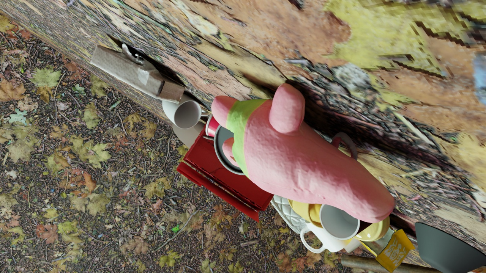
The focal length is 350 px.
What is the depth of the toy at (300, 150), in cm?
40.9
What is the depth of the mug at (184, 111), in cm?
82.7
